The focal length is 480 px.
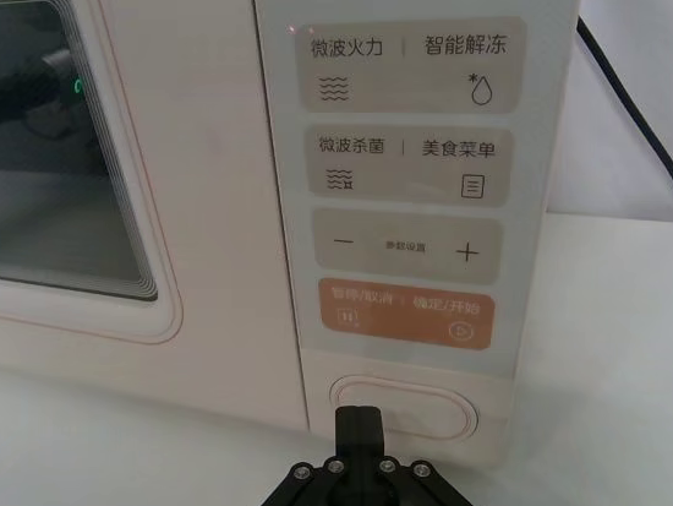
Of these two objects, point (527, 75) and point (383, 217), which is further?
point (383, 217)

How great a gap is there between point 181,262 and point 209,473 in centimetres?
10.0

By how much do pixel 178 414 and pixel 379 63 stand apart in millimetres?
201

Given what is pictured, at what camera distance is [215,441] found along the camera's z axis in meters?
0.230

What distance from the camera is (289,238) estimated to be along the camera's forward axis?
0.161m

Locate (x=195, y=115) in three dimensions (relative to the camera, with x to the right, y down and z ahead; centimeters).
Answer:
(-4.4, -4.3, 15.0)

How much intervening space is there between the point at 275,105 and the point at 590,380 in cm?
21.5

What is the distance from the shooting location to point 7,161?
193mm

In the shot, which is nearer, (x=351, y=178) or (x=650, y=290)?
(x=351, y=178)

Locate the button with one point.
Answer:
[406,411]

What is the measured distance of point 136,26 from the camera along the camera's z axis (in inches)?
5.54

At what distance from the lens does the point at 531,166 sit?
127 mm

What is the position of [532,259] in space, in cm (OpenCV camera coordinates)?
(5.7, 0.2, 14.1)

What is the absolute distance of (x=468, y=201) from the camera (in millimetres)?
137

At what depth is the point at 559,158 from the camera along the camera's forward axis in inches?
15.93

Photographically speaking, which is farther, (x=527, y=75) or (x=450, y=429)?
(x=450, y=429)

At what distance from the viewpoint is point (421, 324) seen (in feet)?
0.536

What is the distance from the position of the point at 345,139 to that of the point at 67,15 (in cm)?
9.5
